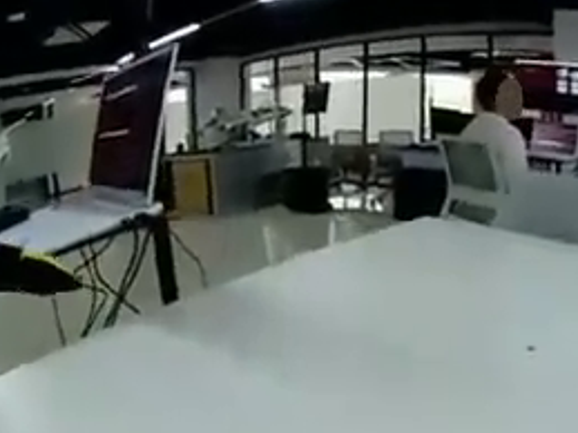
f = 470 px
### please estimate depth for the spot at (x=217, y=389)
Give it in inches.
The spot at (x=217, y=389) appears at a camera distance of 18.4in.

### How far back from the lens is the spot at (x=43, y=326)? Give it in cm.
The range from the camera to the spot at (x=43, y=326) is 264.8cm.

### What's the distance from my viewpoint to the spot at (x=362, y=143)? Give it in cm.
Looking through the camera, the spot at (x=362, y=143) is about 594.0cm away.

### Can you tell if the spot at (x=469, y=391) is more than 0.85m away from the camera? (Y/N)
N

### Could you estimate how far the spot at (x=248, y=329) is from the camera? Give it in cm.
The spot at (x=248, y=329) is at a depth of 61.1cm.

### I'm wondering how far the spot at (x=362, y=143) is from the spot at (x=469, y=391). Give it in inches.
As the crow flies, the spot at (x=469, y=391) to the spot at (x=362, y=143) is 223.4in.

